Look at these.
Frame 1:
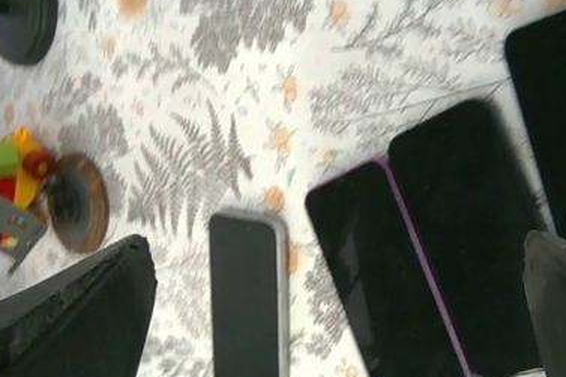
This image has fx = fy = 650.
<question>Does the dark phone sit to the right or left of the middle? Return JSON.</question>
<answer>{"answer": "right"}</answer>
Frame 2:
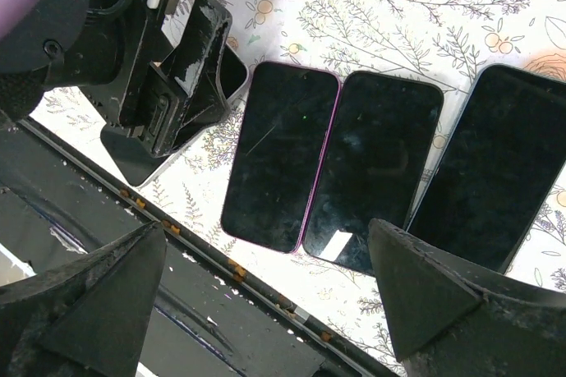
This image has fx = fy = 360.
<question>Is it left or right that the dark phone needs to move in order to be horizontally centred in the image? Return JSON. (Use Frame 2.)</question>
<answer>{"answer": "left"}</answer>
